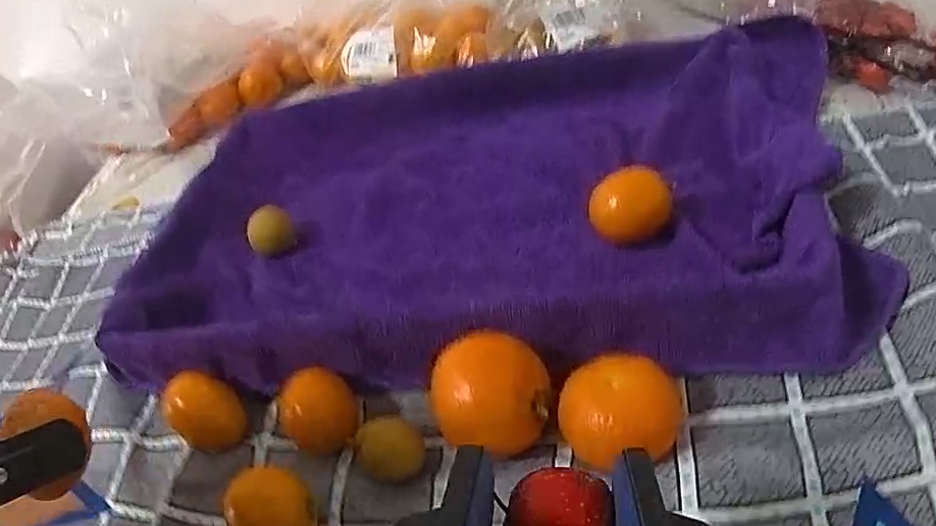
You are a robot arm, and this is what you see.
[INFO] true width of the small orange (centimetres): 3.8
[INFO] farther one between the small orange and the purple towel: purple towel
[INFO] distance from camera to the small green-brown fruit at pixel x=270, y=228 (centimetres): 30.7
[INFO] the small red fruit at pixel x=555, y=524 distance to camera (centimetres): 10.5
